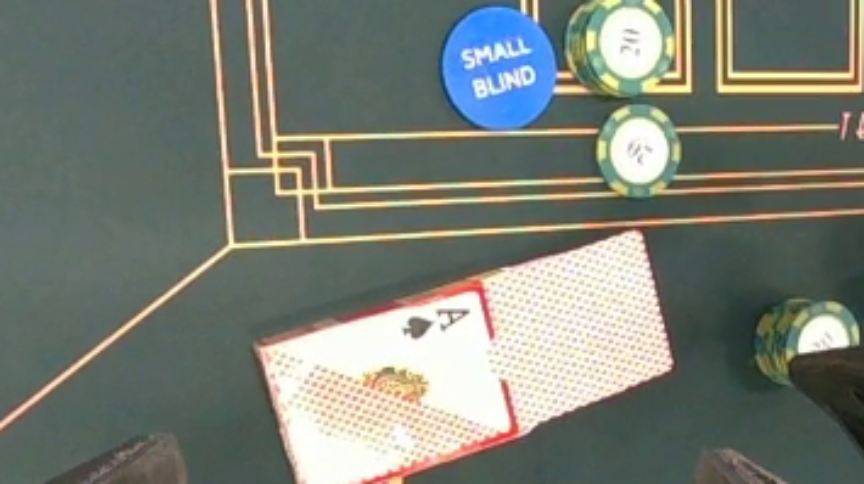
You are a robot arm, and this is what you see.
Operator: To stop the green chip at column 641, row 144 from being pushed sideways into the round blue button disc at column 500, row 59, which side of the green chip at column 641, row 144 should a stopper go on, left or right, as the camera sees it?
Robot: left
Operator: Suppose the green chip at column 641, row 144 leans over sideways onto the round blue button disc at column 500, row 59. Which side of the green chip at column 641, row 144 should be propped, left or right, camera's view?
Robot: left
